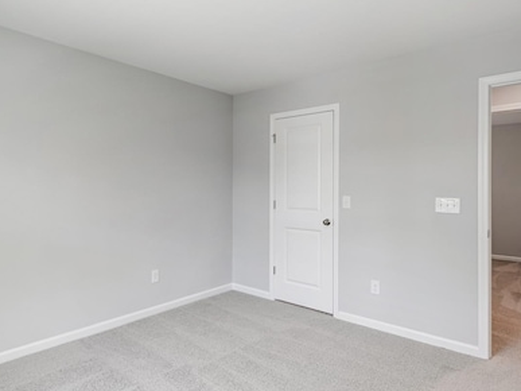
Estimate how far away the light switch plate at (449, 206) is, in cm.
290.8
